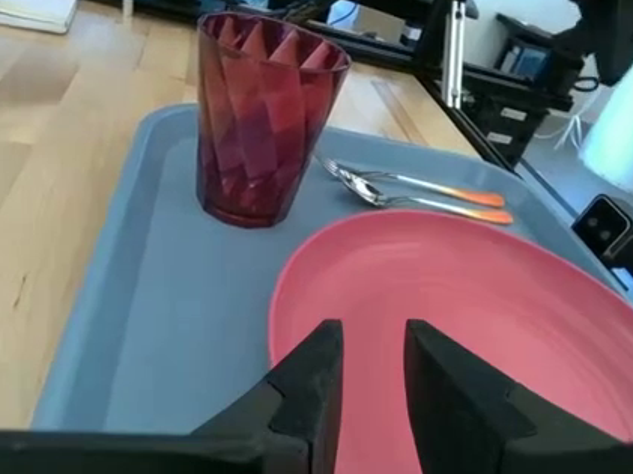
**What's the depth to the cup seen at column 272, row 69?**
26.0 centimeters

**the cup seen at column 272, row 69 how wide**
7.7 centimeters

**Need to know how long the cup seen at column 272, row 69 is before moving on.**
13.4 centimeters

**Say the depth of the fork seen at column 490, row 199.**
45.7 centimeters

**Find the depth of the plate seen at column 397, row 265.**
33.3 centimeters

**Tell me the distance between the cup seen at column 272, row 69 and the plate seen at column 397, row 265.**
15.0 centimeters

